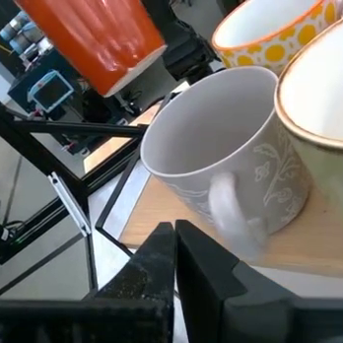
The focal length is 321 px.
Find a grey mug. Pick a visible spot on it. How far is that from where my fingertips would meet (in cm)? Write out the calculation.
Where the fingertips would meet: pixel (169, 234), depth ≈ 10.9 cm
Grey mug: pixel (230, 157), depth ≈ 17.0 cm
Ahead = object depth - fingertip depth = 17.0 - 10.9 = 6.1 cm
Right of the fingertips ≈ 3.9 cm
Down from the fingertips ≈ -3.1 cm
Distance = √(ahead² + right² + down²) = √(6.1² + 3.9² + (-3.1)²) = 7.9 cm
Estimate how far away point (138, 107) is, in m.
2.774
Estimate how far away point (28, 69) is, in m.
2.412
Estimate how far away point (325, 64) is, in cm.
13.1
